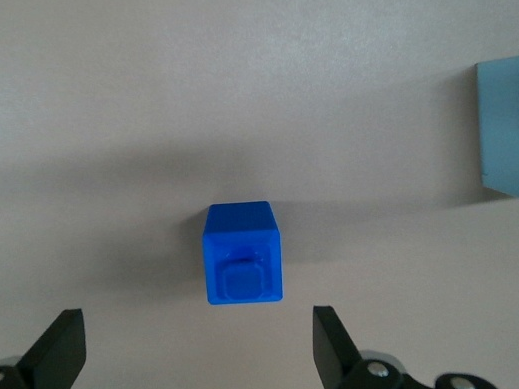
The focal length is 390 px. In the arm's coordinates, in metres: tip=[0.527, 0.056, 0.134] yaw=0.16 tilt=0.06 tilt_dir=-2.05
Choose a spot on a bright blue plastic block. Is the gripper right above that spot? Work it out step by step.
Bright blue plastic block: pixel (240, 239)
Spot straight below the gripper: (214, 243)
Error right in the picture ≈ 0.015 m
Error up in the picture ≈ 0.003 m
Picture right, in the arm's axes = (cos(yaw), sin(yaw)) = (cos(0.16), sin(0.16)) = (0.987, 0.159)
Picture up, in the arm's axes = (-sin(yaw), cos(yaw)) = (-0.159, 0.987)
Move = error right × picture right + error up × picture up = 0.015 × (0.987, 0.159) + 0.003 × (-0.159, 0.987) = (0.014, 0.005) m
Goal = tip + move = (0.527, 0.056) + (0.014, 0.005) = (0.541, 0.061) m
Distance to move = √(0.014² + 0.005²) = 0.015 m
Lined up (within 0.02 m)? 0.015 < 0.02, so yes
